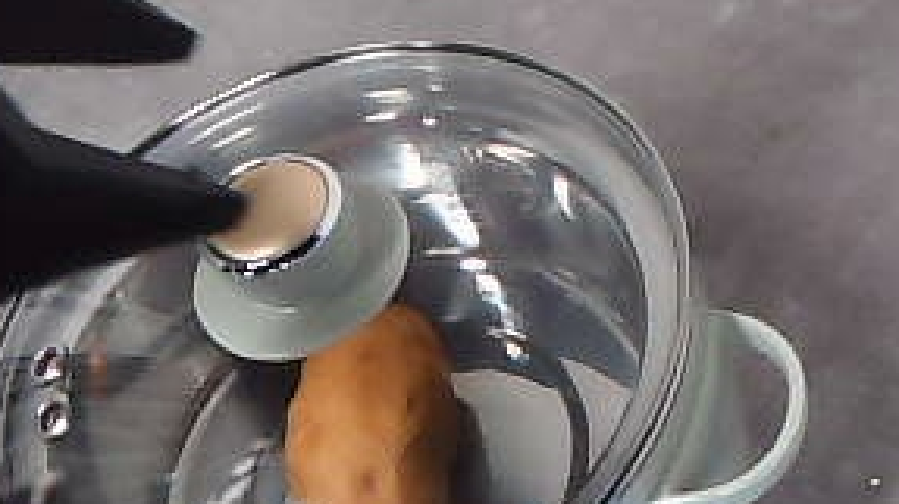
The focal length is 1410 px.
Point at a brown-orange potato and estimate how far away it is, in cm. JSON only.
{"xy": [377, 430], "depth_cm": 47.2}
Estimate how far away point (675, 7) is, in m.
0.721
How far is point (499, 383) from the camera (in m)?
0.569
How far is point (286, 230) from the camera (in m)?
0.425
